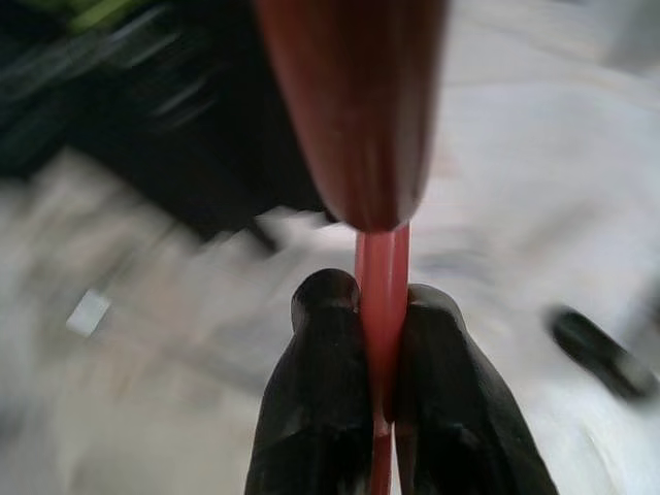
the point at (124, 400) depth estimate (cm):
83.1
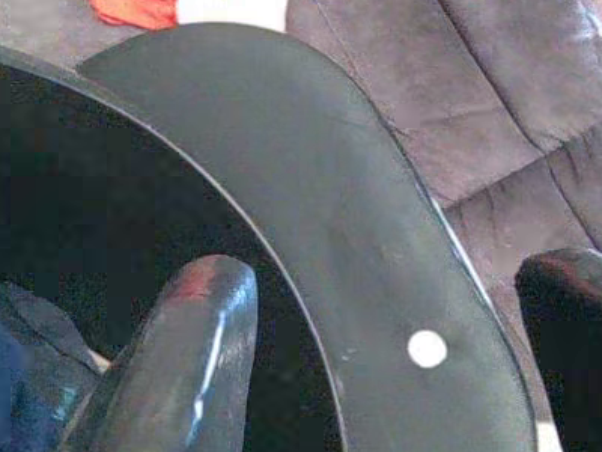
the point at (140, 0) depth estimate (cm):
80.8
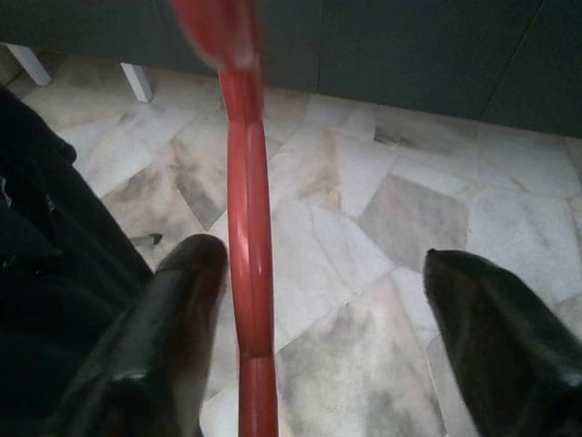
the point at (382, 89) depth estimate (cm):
87.3
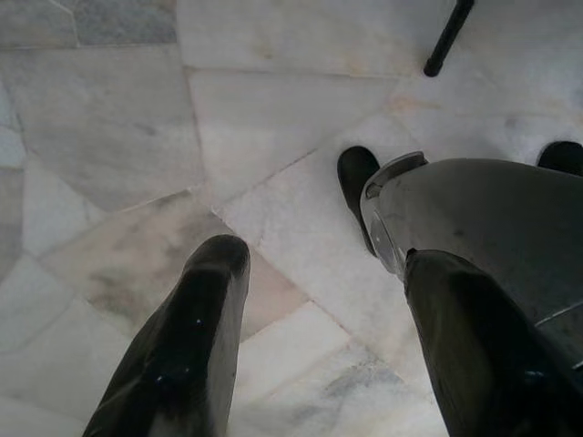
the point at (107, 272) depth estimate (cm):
70.4
